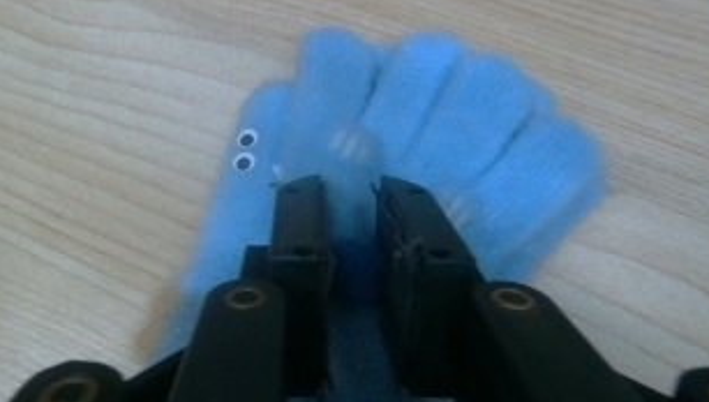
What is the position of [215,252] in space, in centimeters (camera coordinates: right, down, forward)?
(-3.1, 1.1, 10.8)

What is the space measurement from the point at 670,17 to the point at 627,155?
1.89 inches

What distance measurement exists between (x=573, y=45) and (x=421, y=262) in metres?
0.107

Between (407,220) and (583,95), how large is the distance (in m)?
0.088

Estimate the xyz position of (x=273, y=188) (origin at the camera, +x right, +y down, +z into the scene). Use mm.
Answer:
(-19, -3, 113)

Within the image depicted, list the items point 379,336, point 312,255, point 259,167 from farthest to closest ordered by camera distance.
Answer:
point 259,167, point 379,336, point 312,255

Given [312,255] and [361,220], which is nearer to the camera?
[312,255]

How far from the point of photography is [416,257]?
0.257 ft

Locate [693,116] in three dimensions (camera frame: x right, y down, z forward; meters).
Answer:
(0.092, -0.023, 0.147)

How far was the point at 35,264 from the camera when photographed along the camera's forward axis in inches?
4.90

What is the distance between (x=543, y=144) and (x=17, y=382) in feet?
0.448

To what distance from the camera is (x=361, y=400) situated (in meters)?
0.093

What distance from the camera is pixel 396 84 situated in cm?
12.0

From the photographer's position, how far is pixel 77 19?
147mm

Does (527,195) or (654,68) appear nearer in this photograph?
(527,195)

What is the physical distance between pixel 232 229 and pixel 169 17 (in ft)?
0.261

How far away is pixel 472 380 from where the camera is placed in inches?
2.90

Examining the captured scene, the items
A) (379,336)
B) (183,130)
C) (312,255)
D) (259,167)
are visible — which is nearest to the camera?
(312,255)

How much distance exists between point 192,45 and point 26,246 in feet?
0.242

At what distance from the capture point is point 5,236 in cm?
12.6

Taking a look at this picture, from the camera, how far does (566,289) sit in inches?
5.15

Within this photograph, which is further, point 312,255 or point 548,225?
point 548,225

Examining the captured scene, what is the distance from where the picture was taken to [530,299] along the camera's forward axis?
0.244ft
